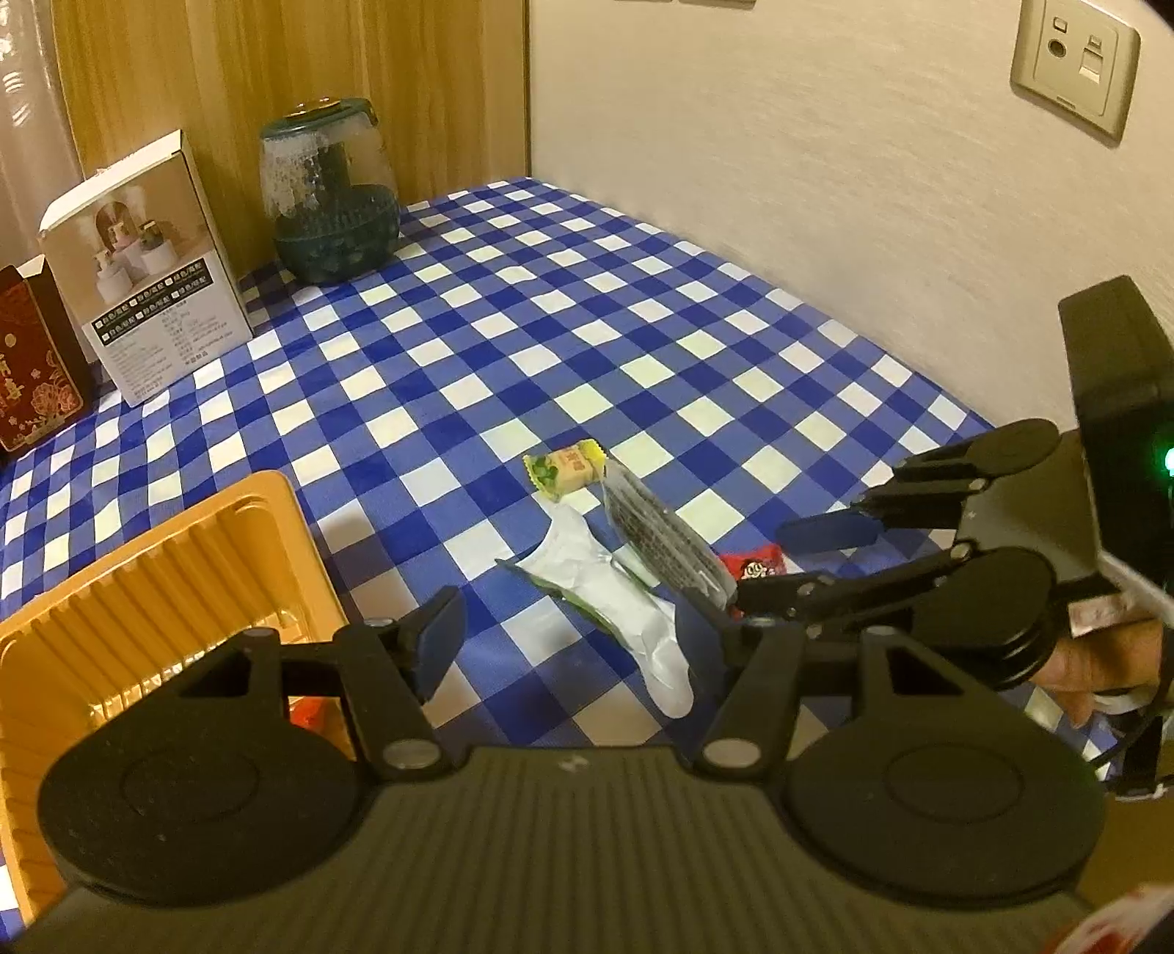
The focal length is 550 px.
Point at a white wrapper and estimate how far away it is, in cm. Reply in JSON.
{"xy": [623, 610], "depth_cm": 22.9}
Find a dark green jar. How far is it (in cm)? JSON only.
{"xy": [331, 197], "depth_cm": 39.5}
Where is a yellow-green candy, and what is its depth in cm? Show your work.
Position in the image: (565, 469)
Endpoints: (531, 481), (606, 460)
Size in pixels = √((606 − 531)² + (481 − 460)²) = 78 px
True size ≈ 4.4 cm
Distance from the camera = focal length × true size / size in pixels = 550 × 4.4 / 78 = 31.0 cm
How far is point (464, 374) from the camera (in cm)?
36.9
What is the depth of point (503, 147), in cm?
59.8
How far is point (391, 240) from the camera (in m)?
0.474
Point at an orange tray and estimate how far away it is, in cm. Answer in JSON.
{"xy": [147, 587], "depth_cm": 19.7}
